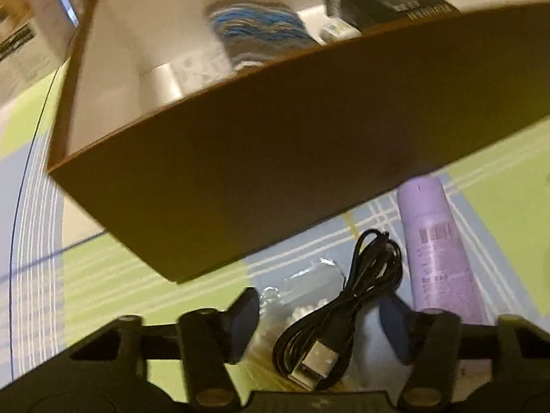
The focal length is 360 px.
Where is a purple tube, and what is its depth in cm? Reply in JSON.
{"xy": [444, 284], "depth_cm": 17.0}
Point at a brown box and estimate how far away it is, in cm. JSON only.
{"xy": [198, 180], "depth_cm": 14.2}
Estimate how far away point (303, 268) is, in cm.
20.2
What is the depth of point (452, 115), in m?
0.182
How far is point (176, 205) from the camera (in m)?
0.148
